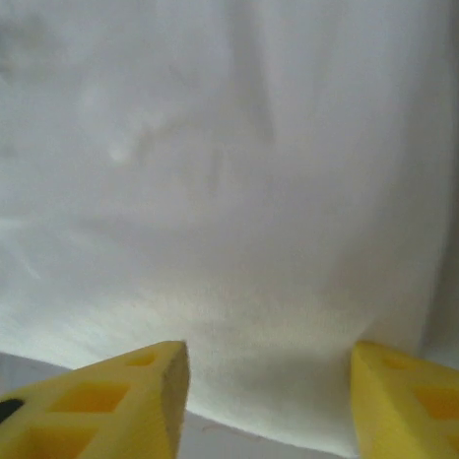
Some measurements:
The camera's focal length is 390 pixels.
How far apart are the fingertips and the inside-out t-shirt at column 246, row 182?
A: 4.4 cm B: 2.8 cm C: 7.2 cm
A: 4.4 cm
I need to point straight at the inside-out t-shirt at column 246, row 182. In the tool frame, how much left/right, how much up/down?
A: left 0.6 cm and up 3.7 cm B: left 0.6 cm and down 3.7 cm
A: left 0.6 cm and up 3.7 cm
